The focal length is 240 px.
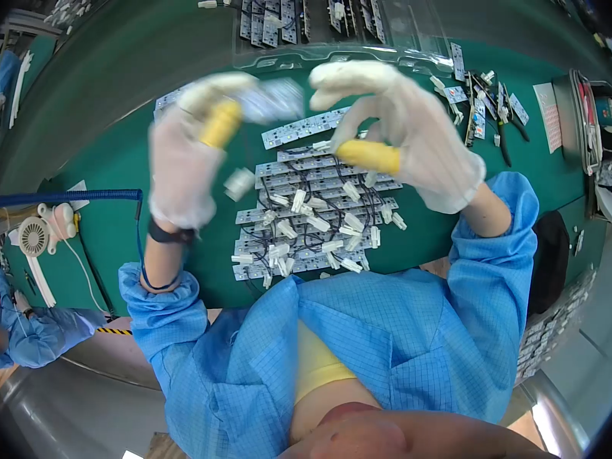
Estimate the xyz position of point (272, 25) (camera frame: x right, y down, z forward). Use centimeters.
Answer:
(-4.3, -27.5, 22.5)

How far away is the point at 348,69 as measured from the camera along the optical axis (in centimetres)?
12.0

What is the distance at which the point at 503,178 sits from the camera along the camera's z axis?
0.268m

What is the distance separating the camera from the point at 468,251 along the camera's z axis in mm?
269

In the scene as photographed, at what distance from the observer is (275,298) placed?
253 millimetres

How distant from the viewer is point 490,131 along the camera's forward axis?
27.2 cm

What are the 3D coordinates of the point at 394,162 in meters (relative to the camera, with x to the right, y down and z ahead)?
(0.059, -0.045, 0.146)

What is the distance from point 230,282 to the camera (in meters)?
0.388

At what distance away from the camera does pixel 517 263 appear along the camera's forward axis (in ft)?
0.723

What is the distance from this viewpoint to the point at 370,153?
148mm

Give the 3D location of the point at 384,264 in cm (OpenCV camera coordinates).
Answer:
(11.9, 5.4, 34.3)

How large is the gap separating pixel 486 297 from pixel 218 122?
327 mm

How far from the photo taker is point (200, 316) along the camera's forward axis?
28.8 cm
